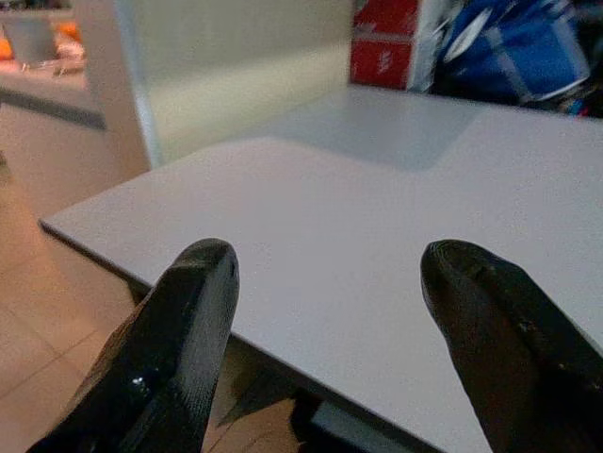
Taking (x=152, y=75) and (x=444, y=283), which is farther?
(x=152, y=75)

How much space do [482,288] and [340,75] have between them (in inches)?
34.15

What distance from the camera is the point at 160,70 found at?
0.474 meters

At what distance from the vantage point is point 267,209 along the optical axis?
0.398 m

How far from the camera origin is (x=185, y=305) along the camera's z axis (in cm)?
6.8

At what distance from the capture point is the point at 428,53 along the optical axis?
813mm

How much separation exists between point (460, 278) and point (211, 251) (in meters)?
0.057

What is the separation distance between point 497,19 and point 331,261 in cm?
72.7

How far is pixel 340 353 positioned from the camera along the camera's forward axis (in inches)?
9.50

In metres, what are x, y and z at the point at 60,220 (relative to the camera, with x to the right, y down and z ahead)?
(-0.249, -0.002, 0.393)

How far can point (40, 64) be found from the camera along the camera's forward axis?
0.763 m

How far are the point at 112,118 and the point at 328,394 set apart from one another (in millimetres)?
437

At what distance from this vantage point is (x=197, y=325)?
0.067 meters

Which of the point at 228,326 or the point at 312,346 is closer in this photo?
the point at 228,326

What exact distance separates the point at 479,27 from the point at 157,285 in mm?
900

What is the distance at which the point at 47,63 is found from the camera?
767 millimetres

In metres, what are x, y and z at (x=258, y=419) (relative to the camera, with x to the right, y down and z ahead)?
(-0.102, 0.469, 0.906)

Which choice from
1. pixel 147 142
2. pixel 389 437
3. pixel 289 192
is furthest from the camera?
pixel 147 142

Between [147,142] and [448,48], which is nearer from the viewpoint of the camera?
[147,142]

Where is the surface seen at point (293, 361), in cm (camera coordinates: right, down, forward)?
(-0.5, 8.7, 23.7)

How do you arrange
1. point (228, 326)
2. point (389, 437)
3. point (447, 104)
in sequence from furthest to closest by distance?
point (447, 104) > point (389, 437) > point (228, 326)

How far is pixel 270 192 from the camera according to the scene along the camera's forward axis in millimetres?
431
